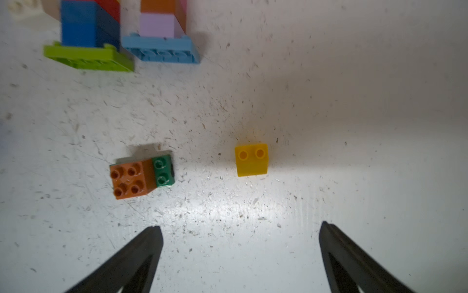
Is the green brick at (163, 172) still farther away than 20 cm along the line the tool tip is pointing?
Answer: no
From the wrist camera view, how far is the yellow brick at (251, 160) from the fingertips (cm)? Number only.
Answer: 7.2
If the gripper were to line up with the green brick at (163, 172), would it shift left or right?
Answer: left
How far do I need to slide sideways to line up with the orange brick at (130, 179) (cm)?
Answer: left: 10.4
